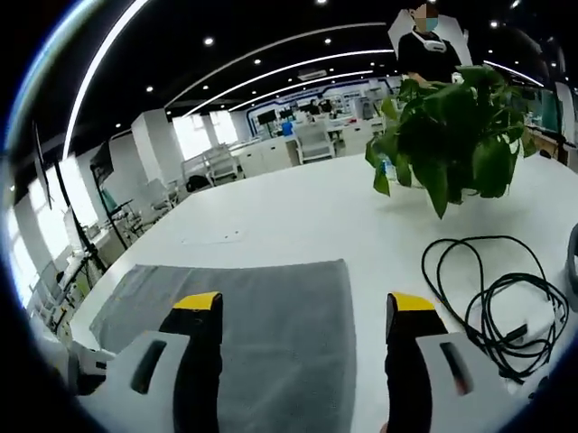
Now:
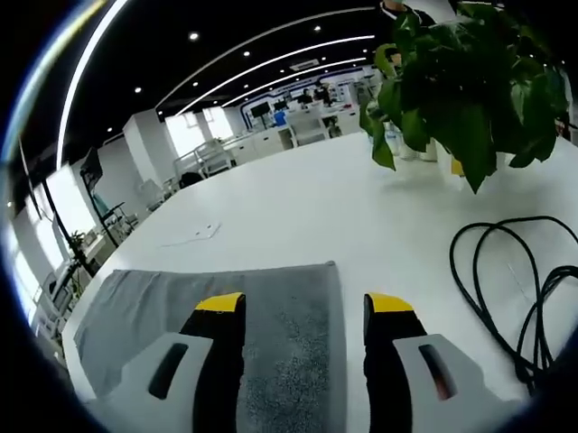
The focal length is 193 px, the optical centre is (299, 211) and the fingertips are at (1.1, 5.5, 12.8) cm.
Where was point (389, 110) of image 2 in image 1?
[388, 151]
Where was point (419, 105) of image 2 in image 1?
[410, 154]
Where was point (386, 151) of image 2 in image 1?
[384, 181]
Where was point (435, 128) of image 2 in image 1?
[418, 173]
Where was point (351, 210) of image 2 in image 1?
[354, 225]
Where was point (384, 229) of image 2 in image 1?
[378, 240]
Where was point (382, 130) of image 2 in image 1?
[382, 165]
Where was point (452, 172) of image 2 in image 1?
[431, 202]
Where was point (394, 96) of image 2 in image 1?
[392, 143]
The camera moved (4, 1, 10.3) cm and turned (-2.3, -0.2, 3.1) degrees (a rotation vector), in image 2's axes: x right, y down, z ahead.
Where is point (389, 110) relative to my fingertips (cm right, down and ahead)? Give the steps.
In image 1: (388, 151)
Lens distortion: too large to triangulate
Estimated depth ≈ 23.3 cm
Right of the camera ≈ 13.4 cm
Down from the camera ≈ -14.9 cm
From the fingertips = (right, down, depth) - fingertips = (13.4, -14.9, 23.3) - (1.1, 5.5, 12.8) = (12.3, -20.4, 10.5) cm
Would the fingertips close on that exact spot? no
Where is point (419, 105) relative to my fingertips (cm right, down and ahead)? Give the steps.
In image 1: (410, 154)
Lens distortion: too large to triangulate
Estimated depth ≈ 17.7 cm
Right of the camera ≈ 14.9 cm
Down from the camera ≈ -13.1 cm
From the fingertips = (right, down, depth) - fingertips = (14.9, -13.1, 17.7) - (1.1, 5.5, 12.8) = (13.8, -18.6, 4.9) cm
Would the fingertips close on that exact spot? no
